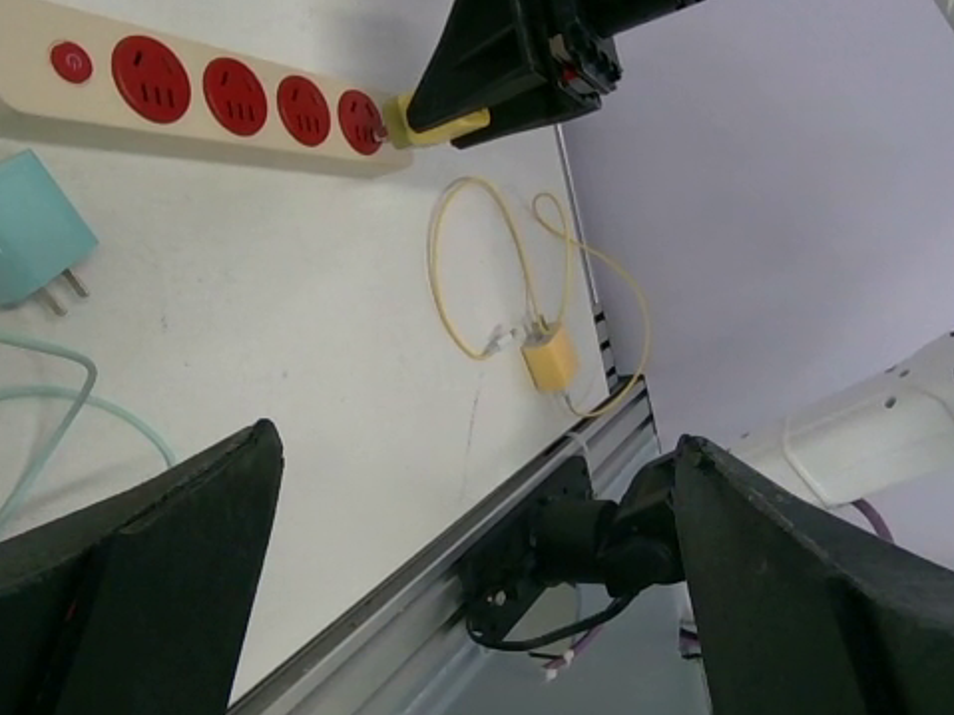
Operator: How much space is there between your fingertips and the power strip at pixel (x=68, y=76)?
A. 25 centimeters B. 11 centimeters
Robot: A
